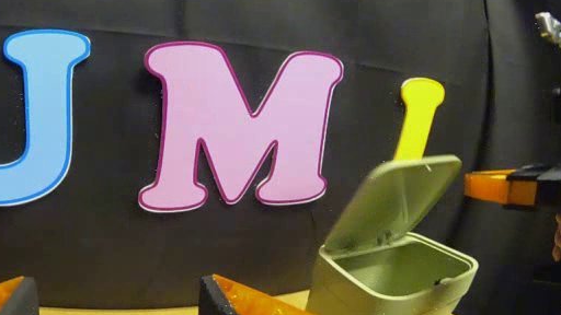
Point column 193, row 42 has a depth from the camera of nineteen inches.
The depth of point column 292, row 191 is twenty-five inches.
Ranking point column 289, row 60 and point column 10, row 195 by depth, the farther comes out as point column 289, row 60.
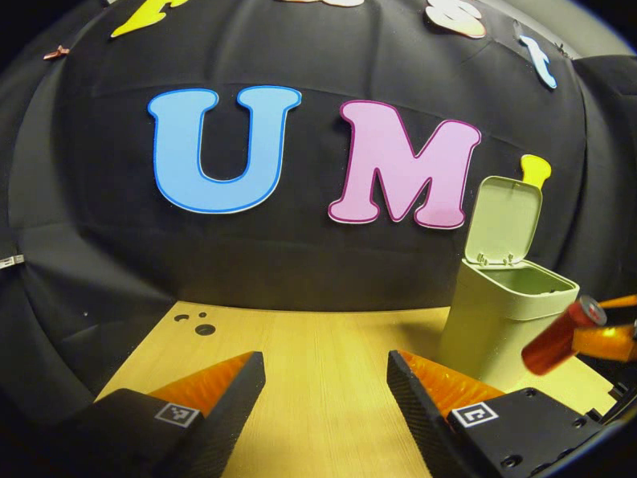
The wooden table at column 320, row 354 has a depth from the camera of nineteen inches.
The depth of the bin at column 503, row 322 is twelve inches.
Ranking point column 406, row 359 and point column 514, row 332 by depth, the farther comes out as point column 514, row 332.
